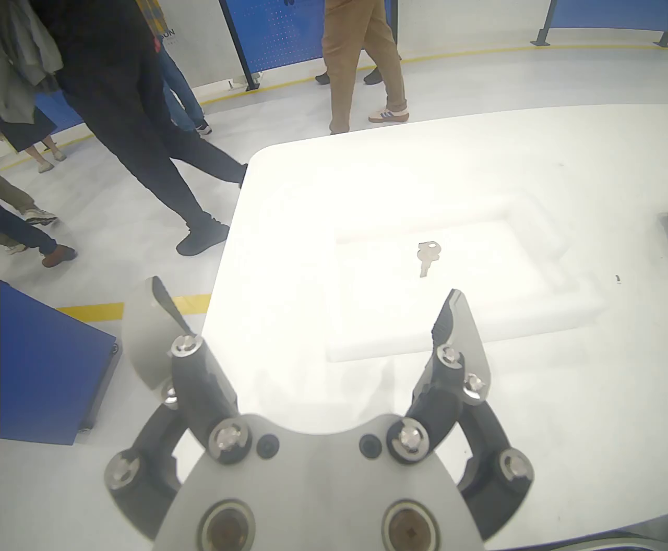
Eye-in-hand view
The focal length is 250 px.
[request] Please determine whether the surface at x=91, y=471 is closer to the camera than the surface at x=377, y=172. Reply YES or NO.
[reply] NO
[request] Please determine whether the surface at x=280, y=217 is closer to the camera than the surface at x=547, y=470. Reply YES or NO.
[reply] NO
[request] Please determine whether the surface at x=108, y=288 is closer to the camera than the surface at x=245, y=147. Reply YES or NO.
[reply] YES
